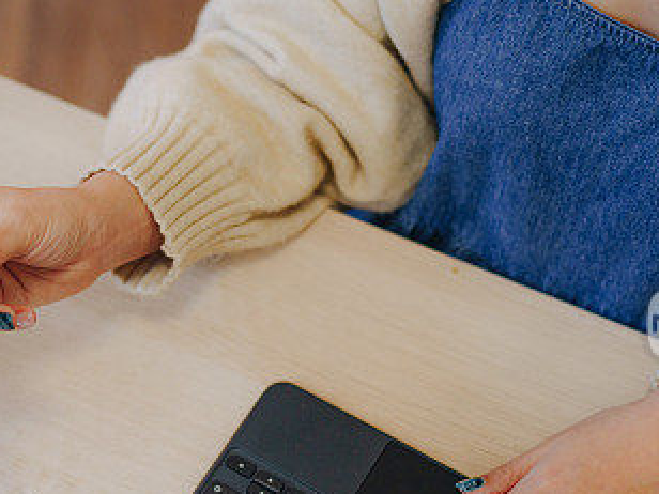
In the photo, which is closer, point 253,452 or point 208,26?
point 253,452

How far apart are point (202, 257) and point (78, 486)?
178mm

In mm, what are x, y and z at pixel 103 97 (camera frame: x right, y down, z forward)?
(-331, -218, 1845)

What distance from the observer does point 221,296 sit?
34.1 inches

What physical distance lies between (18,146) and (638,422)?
47cm

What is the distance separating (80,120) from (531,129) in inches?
12.7

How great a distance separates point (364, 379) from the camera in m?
0.84

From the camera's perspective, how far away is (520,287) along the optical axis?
2.90 ft

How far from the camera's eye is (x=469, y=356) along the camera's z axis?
857mm

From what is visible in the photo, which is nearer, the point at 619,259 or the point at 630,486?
the point at 630,486

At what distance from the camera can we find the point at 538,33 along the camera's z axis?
846 mm

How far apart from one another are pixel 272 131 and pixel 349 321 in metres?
0.14

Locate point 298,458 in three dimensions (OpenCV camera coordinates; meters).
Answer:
(-0.02, 0.13, 0.79)

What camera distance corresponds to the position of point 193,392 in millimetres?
824

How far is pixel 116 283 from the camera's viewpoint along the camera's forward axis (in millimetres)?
863

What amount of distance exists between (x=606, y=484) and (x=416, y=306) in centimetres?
18

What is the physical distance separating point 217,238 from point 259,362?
9cm

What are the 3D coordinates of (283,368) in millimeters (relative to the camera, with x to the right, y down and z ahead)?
(-31, 82, 840)

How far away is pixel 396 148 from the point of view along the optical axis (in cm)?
94

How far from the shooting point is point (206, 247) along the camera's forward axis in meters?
0.84
